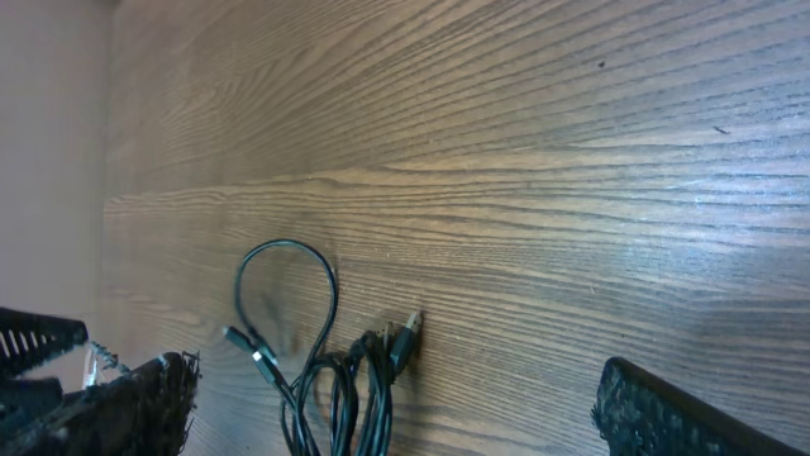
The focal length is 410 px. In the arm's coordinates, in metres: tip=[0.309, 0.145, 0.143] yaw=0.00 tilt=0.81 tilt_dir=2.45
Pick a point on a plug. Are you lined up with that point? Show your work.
Plug: pixel (406, 340)
Where the gripper would land, going straight down: (588, 305)
Error right in the image ≈ -0.115 m
Error up in the image ≈ -0.033 m
Image right, in the arm's axes = (cos(yaw), sin(yaw)) = (cos(0.00), sin(0.00)) = (1.000, 0.000)
Image up, in the arm's axes = (-sin(yaw), cos(yaw)) = (0.000, 1.000)
Move = error right × image right + error up × image up = -0.115 × (1.000, 0.000) + (-0.033) × (0.000, 1.000) = (-0.115, -0.033) m
Goal = tip + move = (0.309, 0.145) + (-0.115, -0.033) = (0.194, 0.112) m
Length of the move = √((-0.115)² + (-0.033)²) = 0.120 m
Lined up (within 0.02 m)? 0.120 ≥ 0.02, so no
